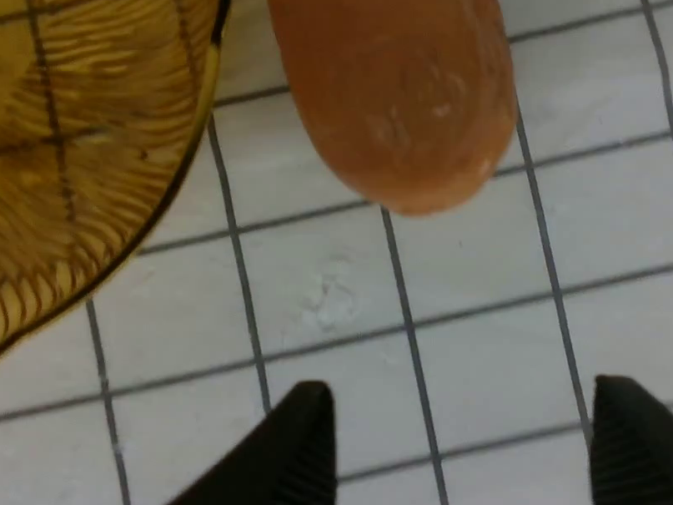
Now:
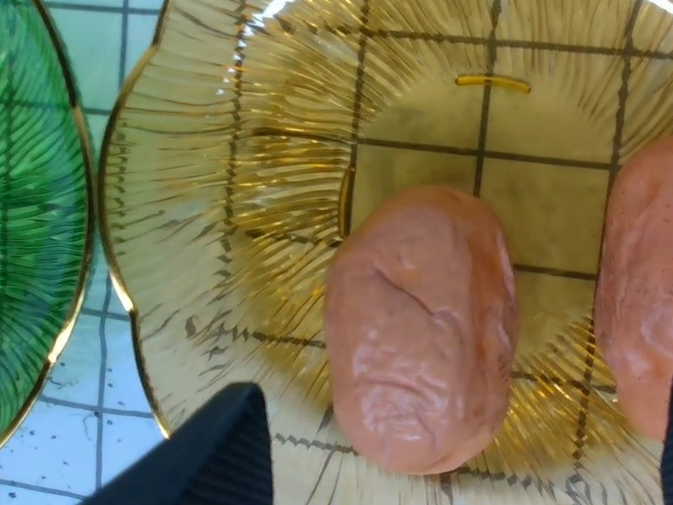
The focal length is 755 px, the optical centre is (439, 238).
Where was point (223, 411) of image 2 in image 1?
on the gripper
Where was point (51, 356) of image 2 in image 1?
out of view
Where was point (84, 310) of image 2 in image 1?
out of view
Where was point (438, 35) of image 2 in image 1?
out of view
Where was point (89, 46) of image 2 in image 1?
out of view
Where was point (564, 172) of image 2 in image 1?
out of view
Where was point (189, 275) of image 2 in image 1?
out of view
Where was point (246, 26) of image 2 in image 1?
out of view
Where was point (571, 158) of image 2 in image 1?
out of view
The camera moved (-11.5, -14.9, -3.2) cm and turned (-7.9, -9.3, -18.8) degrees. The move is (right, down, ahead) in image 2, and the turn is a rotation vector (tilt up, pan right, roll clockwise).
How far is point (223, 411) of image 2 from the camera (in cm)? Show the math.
In image 1: it moves with the camera, so can't triangulate
Estimated depth ~ 10.3 cm
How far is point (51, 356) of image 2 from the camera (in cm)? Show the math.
In image 1: out of view, so can't triangulate
Estimated depth ~ 27.8 cm
